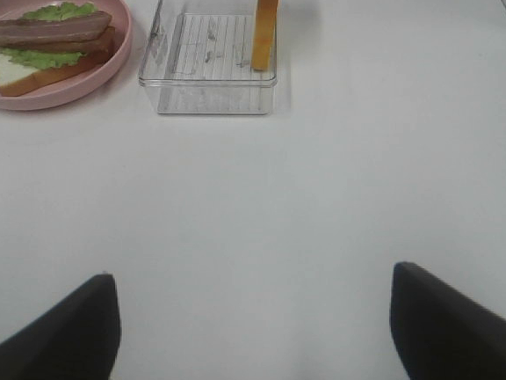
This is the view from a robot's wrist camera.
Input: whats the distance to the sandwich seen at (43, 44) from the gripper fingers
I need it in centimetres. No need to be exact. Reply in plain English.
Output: The Euclidean distance from the gripper fingertips to the sandwich seen at (43, 44) is 44 centimetres.
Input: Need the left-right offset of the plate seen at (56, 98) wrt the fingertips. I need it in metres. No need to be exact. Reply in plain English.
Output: The lateral shift required before the jaws line up with the plate seen at (56, 98) is 0.18 metres to the left.
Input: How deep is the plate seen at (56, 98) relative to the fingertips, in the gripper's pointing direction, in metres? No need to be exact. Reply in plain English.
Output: Moving straight along its axis, the tool tip reaches the level of the plate seen at (56, 98) after 0.35 metres.
